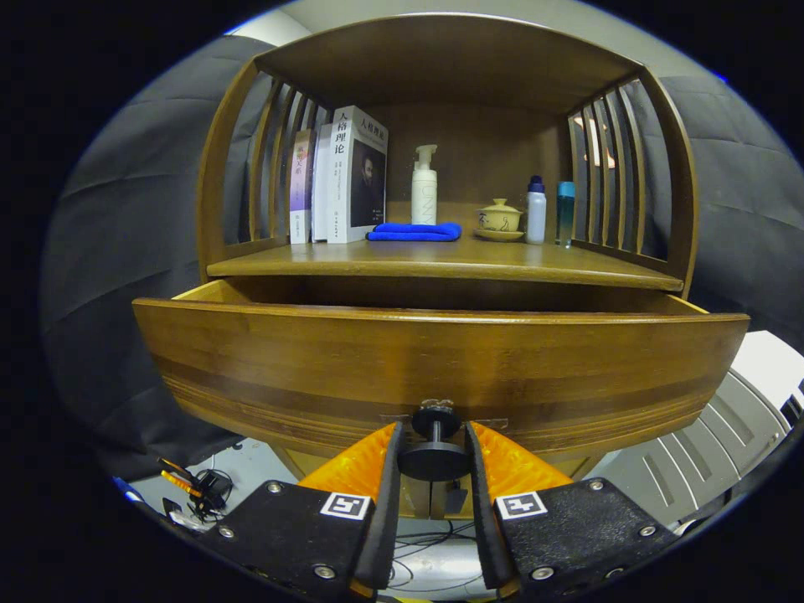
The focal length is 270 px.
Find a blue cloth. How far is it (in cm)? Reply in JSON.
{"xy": [390, 231], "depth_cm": 41.2}
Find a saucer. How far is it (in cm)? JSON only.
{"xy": [498, 235], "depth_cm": 43.2}
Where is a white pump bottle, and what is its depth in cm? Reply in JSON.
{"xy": [424, 177], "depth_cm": 41.6}
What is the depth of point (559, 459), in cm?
15.2
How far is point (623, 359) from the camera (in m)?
0.126
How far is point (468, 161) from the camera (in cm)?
49.3
